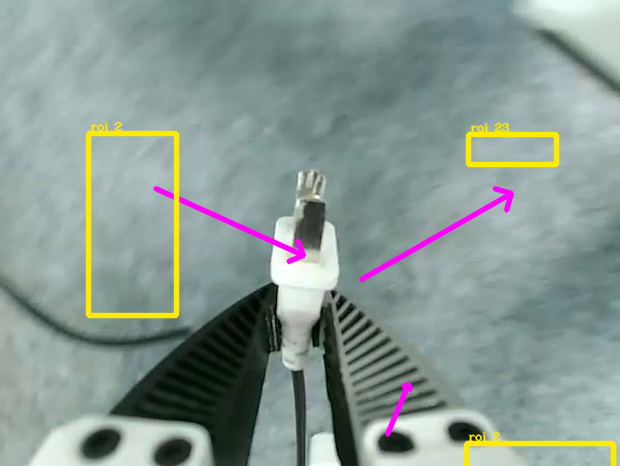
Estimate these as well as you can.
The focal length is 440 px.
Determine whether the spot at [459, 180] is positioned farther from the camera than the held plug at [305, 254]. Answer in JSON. {"result": true}
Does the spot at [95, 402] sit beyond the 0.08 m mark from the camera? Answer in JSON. {"result": true}
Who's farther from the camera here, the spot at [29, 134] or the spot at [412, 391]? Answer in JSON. {"result": "spot at [29, 134]"}
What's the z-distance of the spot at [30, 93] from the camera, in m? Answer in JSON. {"result_m": 0.16}
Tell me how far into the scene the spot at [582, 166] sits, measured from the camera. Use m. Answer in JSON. {"result_m": 0.15}
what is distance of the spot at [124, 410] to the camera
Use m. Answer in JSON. {"result_m": 0.08}
